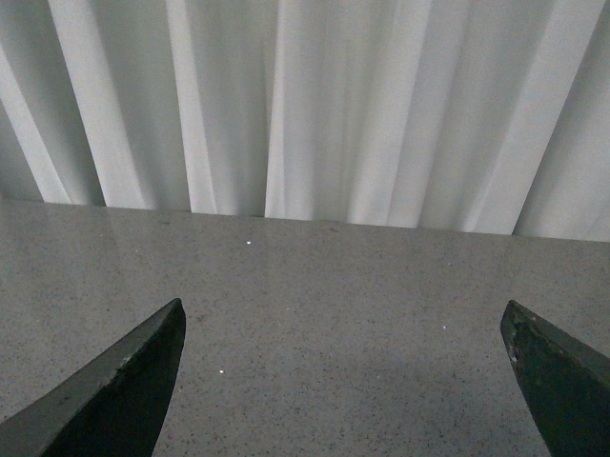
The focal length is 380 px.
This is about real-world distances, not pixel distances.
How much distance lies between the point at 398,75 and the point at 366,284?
28.9cm

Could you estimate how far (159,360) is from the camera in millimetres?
84

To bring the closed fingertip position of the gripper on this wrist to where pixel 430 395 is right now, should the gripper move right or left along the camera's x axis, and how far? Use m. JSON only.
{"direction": "right", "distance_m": 0.119}

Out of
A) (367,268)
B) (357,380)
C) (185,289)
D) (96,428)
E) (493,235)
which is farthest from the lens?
(493,235)

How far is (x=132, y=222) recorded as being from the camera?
0.650 meters

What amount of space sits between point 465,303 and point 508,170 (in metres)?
0.234

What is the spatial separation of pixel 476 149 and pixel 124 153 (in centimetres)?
56.4

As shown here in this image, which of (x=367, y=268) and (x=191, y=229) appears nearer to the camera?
(x=367, y=268)

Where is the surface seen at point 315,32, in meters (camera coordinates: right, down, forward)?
(0.013, -0.265, 0.498)

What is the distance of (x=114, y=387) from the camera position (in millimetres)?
68

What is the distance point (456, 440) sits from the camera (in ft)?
1.135

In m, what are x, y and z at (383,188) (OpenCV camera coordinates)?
(0.128, -0.073, 0.617)

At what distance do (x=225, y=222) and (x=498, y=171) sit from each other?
1.486ft

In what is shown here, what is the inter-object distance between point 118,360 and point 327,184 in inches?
23.36

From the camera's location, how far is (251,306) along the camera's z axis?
485 mm

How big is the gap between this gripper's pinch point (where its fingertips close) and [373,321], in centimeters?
38.6

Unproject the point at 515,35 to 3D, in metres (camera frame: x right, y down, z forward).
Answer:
(0.278, -0.263, 0.498)

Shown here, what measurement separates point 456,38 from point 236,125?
33.5 centimetres

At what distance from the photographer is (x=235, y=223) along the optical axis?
66.0 centimetres

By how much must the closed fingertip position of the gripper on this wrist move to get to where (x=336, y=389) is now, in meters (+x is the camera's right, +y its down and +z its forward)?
(0.024, 0.137, 0.285)

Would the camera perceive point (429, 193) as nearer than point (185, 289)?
No

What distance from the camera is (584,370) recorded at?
0.073 m

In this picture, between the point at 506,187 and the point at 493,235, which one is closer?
the point at 506,187

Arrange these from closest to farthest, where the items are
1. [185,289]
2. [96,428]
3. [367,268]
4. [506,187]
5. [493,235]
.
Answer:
[96,428] < [185,289] < [367,268] < [506,187] < [493,235]

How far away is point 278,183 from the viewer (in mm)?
631

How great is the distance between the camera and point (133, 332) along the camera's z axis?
0.270 ft

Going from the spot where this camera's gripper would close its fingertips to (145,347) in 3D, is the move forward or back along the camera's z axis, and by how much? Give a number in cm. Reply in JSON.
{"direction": "back", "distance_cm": 2.4}
